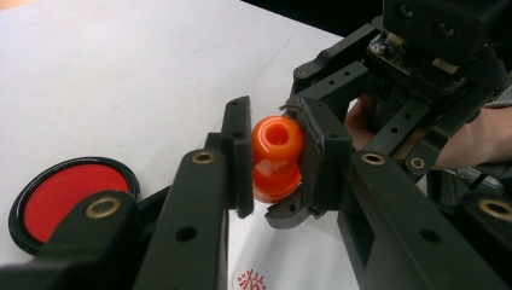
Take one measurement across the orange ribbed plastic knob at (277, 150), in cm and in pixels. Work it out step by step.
Physical size: about 3.3 cm
Opposite edges: (277, 116), (277, 201)
Size in the image = 201 - 116 = 85 px
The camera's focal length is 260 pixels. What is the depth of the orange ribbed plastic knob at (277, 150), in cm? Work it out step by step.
Depth = focal length * physical size / size in the image = 260 * 3.3 / 85 = 10.1 cm
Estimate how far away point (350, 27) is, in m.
0.519
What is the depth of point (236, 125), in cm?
8.4
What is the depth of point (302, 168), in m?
0.098
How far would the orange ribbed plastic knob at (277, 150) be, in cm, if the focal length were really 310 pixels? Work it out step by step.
Depth = focal length * physical size / size in the image = 310 * 3.3 / 85 = 12.0 cm
